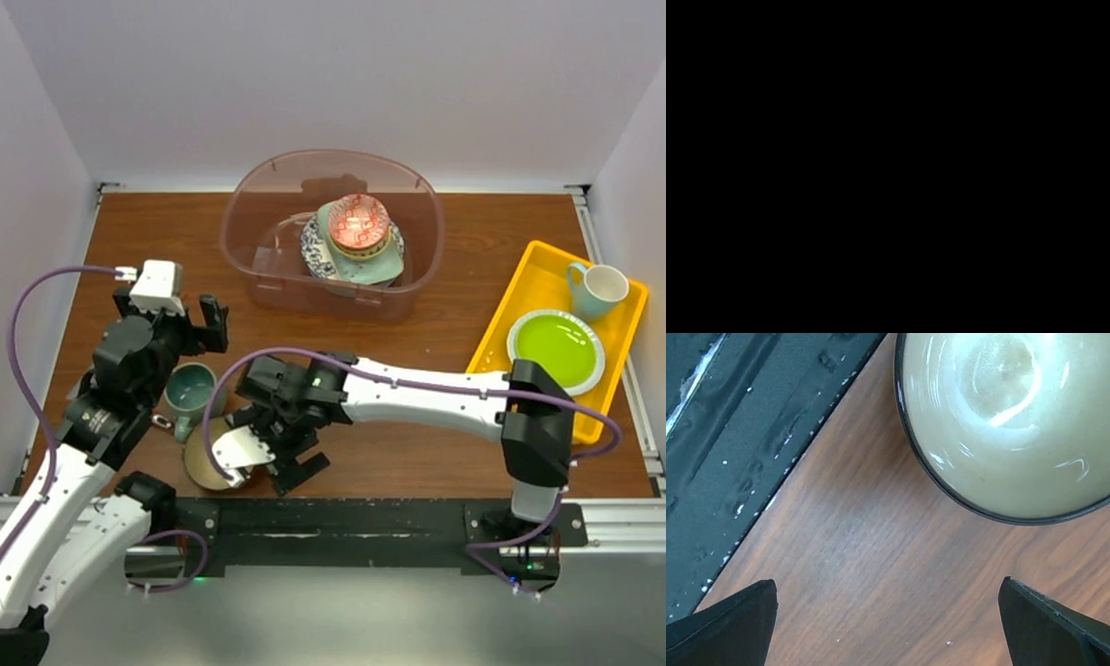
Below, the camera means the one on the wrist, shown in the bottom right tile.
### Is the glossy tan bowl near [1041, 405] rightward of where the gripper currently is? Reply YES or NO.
YES

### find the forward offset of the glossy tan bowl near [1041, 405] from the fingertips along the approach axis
0.105m

